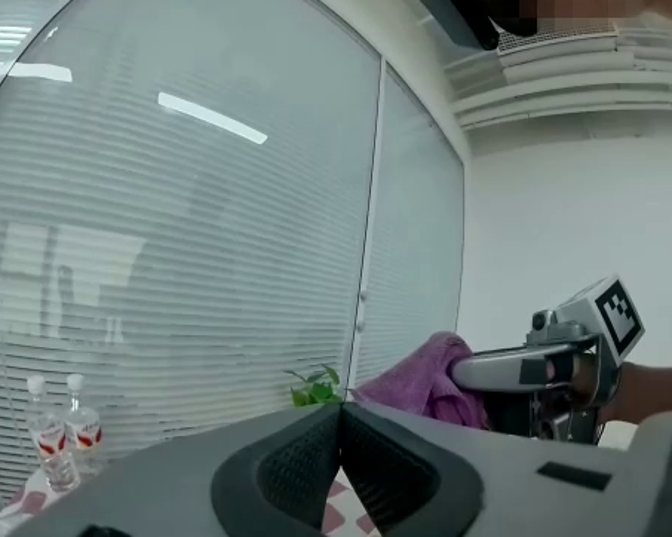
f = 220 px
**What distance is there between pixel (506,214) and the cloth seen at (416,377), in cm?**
They're about 171.2 cm apart.

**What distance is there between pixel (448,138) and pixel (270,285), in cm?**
They're about 160.5 cm apart.

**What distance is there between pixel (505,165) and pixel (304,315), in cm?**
They're about 184.0 cm apart.

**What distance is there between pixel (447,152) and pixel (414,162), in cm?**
They're about 57.6 cm apart.

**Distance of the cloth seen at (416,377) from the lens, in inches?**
Depth: 5.8 in.

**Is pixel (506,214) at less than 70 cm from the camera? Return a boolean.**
false

